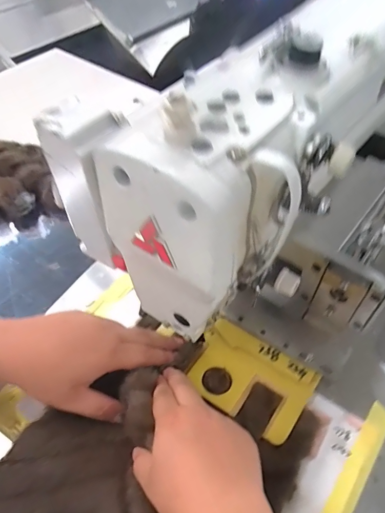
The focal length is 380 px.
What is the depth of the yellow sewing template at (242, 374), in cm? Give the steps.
Opposite edges: (203, 336), (310, 399)
True span: about 13.6 cm
Span in pixels = sqrt((310 - 203)^2 + (399 - 336)^2) = 124 px
Distance from the camera = focal length * true span / span in pixels = 380 * 13.6 / 124 = 41.7 cm
